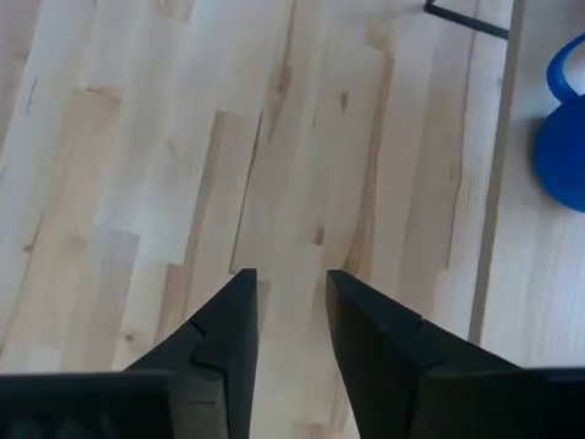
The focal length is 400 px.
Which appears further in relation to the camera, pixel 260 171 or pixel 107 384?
pixel 260 171

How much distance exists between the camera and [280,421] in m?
0.387

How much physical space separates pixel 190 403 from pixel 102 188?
1.196 ft

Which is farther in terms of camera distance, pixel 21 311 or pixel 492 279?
pixel 21 311

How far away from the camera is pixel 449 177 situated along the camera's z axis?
0.454 m

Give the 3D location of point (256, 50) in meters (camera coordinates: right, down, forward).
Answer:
(-0.037, -0.173, 0.404)

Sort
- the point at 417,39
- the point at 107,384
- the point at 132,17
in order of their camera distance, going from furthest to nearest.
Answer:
1. the point at 417,39
2. the point at 132,17
3. the point at 107,384

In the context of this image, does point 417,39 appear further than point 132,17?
Yes

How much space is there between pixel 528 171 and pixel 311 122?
202 mm

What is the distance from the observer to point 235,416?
0.220 feet

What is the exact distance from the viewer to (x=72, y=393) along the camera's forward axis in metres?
0.033

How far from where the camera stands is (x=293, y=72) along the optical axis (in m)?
0.413

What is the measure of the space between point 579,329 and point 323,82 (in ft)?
1.013

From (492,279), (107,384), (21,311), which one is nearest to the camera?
(107,384)

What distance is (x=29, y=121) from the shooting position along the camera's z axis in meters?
0.342

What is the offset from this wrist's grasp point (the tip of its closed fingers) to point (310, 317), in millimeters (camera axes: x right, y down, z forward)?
(14, 80, 292)

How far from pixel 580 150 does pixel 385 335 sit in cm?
25.8

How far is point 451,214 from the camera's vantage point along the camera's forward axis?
45.2 cm

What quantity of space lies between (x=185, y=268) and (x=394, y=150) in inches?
9.93

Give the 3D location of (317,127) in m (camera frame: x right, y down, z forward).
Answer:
(0.025, -0.096, 0.416)

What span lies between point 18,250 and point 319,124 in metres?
0.310

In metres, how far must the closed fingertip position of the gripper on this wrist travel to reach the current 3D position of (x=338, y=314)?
0.015

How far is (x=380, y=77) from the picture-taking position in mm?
440

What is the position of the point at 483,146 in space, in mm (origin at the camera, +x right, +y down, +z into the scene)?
(217, -83, 469)

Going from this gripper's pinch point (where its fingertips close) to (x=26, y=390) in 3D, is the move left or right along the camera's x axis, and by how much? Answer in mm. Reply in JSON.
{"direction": "left", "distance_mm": 25}

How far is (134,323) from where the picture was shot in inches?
14.03

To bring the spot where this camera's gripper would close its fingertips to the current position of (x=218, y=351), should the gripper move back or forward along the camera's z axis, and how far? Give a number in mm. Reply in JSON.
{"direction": "back", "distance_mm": 48}
